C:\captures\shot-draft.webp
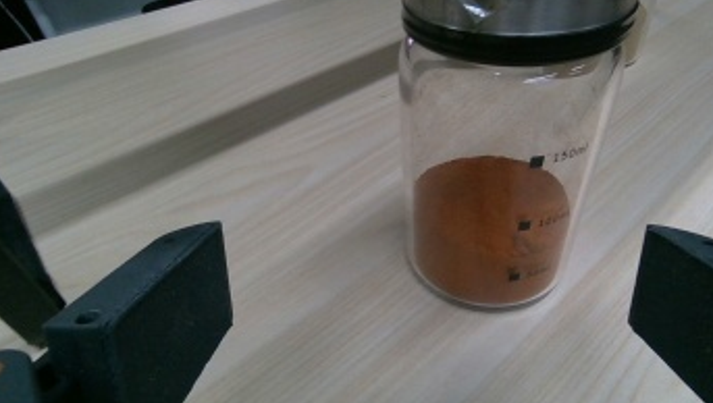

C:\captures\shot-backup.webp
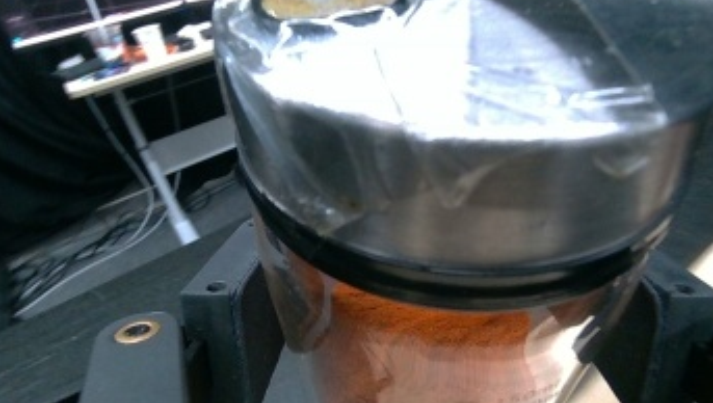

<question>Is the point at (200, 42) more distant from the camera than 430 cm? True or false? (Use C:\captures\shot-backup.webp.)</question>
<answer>False</answer>
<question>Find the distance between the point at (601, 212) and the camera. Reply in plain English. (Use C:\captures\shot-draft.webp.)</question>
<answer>Estimated at 19.6 cm.</answer>
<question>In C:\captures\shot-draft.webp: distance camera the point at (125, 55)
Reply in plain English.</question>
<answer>About 39.2 cm from the camera.</answer>
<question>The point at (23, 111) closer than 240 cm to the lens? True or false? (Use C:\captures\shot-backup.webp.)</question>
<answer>True</answer>
